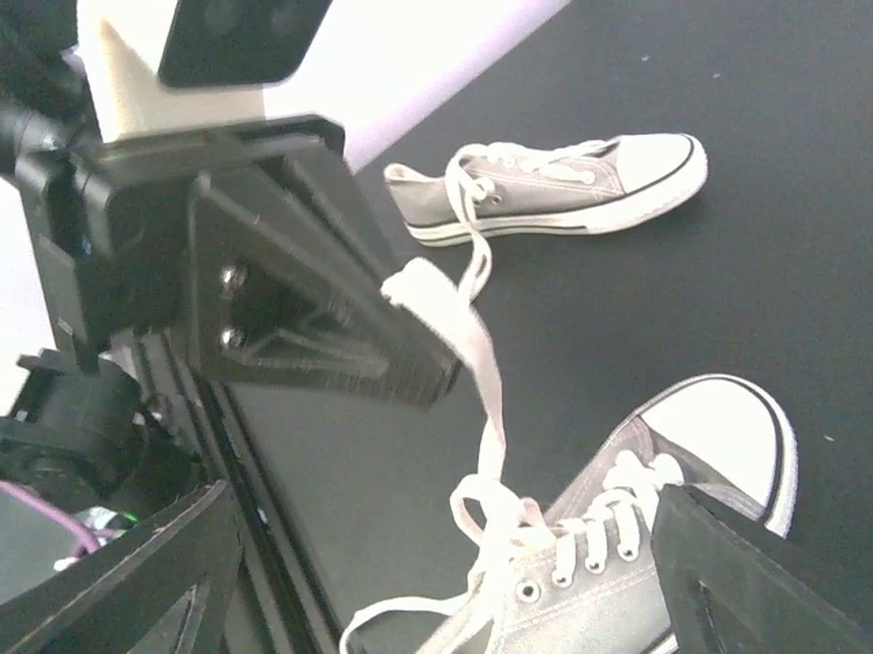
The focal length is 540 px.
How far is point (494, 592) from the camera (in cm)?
23.5
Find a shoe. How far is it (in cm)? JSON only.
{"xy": [595, 187], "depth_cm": 39.5}
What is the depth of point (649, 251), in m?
0.393
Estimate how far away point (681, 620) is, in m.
0.082
